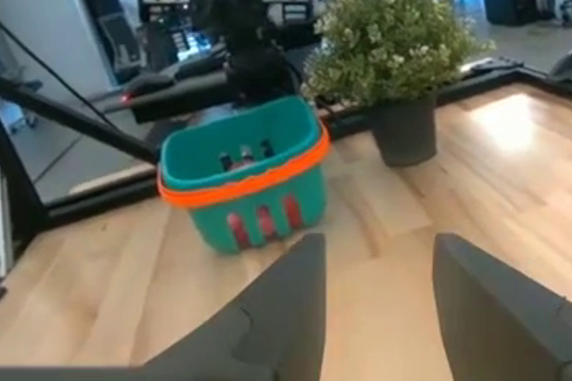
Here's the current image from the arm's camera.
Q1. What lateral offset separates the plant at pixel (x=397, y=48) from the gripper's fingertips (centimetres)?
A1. 4.9 cm right.

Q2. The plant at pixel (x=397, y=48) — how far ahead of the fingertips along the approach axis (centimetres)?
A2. 43.6 cm.

